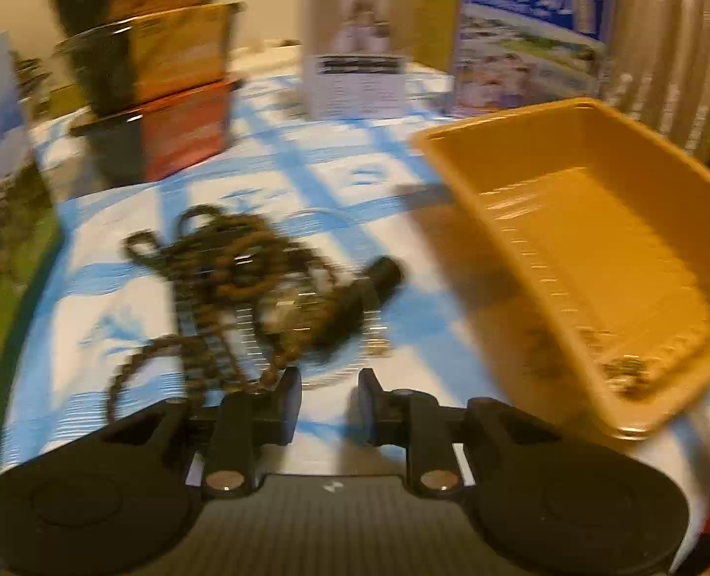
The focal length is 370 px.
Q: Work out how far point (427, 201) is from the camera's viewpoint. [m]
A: 0.307 meters
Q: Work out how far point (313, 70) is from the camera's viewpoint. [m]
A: 0.400 meters
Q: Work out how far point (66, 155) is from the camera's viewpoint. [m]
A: 0.375 meters
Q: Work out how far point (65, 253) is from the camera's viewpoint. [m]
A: 0.234 meters
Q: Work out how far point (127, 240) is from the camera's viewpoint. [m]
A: 0.238 meters
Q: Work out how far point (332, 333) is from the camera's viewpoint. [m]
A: 0.180 meters
